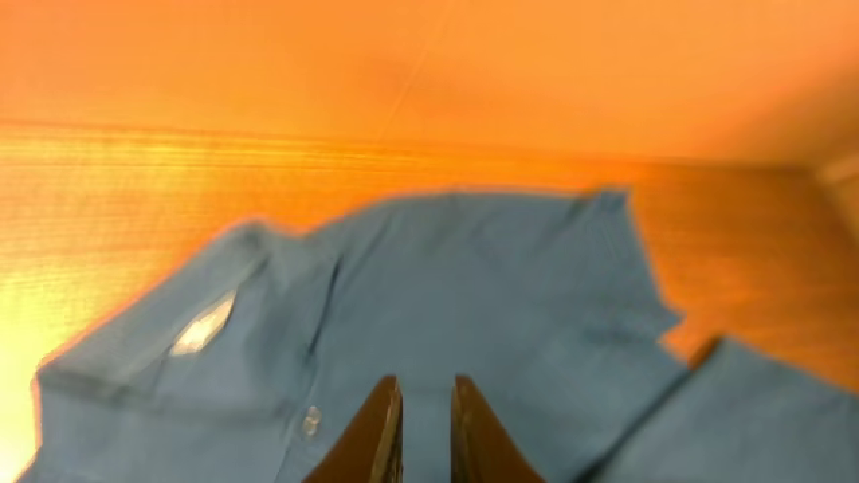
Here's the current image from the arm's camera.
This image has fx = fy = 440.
Prompt: Would the fingertips overshoot the button near [312, 419] if the gripper advanced 30 centimetres? (yes/no)
Response: Yes.

Prompt: Would the gripper's fingertips be past the small pale label near [201, 326] after a 40 centimetres push forward? (yes/no)
Response: Yes.

Prompt: which way vertically in the image should the gripper go to move toward the button near [312, 419], down or up?
Response: Down.

Prompt: Judging by the photo, are the gripper fingertips left of the small pale label near [201, 326] or right of it?
Response: Right.

